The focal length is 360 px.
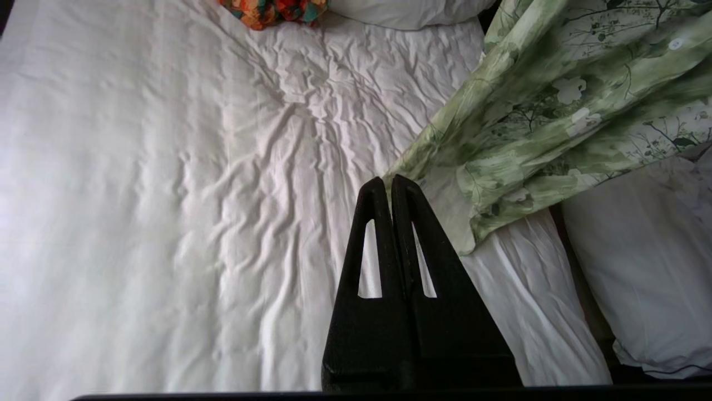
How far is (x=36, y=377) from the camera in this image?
1.368 ft

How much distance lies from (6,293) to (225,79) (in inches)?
19.52

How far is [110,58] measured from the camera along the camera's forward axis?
64.7 centimetres

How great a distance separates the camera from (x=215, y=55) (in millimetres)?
745

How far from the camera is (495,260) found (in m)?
0.761

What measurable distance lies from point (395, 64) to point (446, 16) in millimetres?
270

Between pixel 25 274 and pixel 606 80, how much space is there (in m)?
0.770

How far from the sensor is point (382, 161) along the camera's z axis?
79.0 centimetres

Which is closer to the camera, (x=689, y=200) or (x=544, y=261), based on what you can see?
(x=544, y=261)

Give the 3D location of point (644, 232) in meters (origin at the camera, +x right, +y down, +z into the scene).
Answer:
(0.958, 0.099, 1.167)

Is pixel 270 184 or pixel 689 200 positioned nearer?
pixel 270 184

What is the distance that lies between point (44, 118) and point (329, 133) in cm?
48.1

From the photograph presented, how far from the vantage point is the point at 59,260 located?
479 millimetres

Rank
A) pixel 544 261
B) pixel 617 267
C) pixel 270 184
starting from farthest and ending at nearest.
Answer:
pixel 617 267
pixel 544 261
pixel 270 184

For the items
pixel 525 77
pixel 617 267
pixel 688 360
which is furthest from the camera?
pixel 617 267

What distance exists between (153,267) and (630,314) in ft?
4.673

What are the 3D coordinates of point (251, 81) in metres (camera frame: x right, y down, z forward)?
(-0.222, -0.259, 0.755)

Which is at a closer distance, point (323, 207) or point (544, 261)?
point (323, 207)

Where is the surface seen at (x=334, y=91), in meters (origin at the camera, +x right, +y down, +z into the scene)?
(-0.052, -0.262, 0.834)

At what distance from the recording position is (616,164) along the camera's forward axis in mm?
516

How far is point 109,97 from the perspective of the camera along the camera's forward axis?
0.611 m

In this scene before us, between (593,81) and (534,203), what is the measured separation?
24.3cm

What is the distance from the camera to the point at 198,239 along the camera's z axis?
0.568 metres
